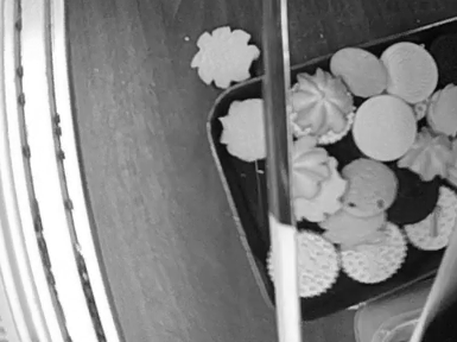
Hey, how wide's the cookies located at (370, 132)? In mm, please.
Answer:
About 43 mm
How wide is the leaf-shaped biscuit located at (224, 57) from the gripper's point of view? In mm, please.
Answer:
About 37 mm
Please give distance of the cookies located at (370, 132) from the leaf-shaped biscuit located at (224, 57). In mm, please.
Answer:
About 111 mm
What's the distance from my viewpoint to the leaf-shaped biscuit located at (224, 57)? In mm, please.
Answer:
About 269 mm
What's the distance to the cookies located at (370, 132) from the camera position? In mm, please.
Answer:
About 264 mm
